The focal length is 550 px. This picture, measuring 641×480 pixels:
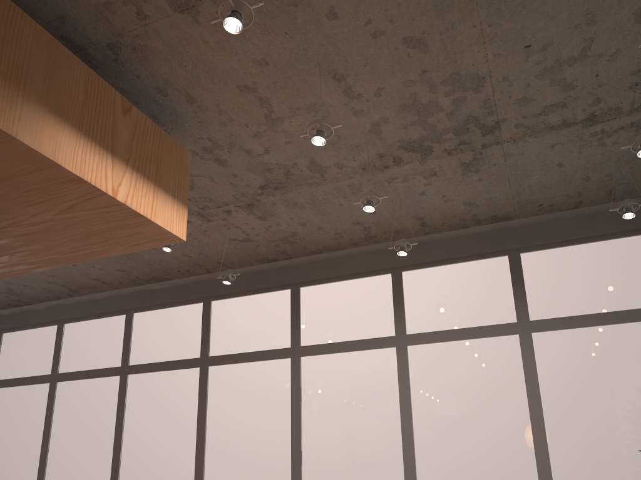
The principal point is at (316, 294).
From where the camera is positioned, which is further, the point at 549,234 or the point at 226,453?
the point at 226,453

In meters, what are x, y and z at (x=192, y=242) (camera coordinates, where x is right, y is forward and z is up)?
(-1.14, 5.09, 0.47)

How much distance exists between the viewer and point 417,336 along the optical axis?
4789 mm

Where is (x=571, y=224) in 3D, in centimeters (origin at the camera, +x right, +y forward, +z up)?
(209, 451, 57)

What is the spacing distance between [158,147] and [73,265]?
3.08m

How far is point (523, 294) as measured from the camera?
454cm

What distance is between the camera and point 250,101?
3196mm

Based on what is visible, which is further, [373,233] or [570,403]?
[373,233]

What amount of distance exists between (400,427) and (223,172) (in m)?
2.52

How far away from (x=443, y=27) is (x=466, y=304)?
2.54 metres

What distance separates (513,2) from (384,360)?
3.02m

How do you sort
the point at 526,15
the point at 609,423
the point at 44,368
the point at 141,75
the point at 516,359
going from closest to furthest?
the point at 526,15, the point at 141,75, the point at 609,423, the point at 516,359, the point at 44,368

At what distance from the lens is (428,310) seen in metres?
4.83

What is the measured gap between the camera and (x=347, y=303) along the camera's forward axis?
16.9ft

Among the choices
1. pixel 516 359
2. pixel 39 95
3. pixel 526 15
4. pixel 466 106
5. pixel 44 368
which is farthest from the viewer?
pixel 44 368

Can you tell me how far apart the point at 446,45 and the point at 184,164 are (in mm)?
1587

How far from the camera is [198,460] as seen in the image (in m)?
5.29

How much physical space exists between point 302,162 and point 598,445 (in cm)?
296

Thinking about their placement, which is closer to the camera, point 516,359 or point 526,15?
point 526,15

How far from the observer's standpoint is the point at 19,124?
2.20 m

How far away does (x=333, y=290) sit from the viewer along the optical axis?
5.25 meters

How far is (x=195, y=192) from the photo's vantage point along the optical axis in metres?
4.21

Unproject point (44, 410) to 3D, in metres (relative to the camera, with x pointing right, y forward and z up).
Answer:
(-3.09, 6.26, -1.33)
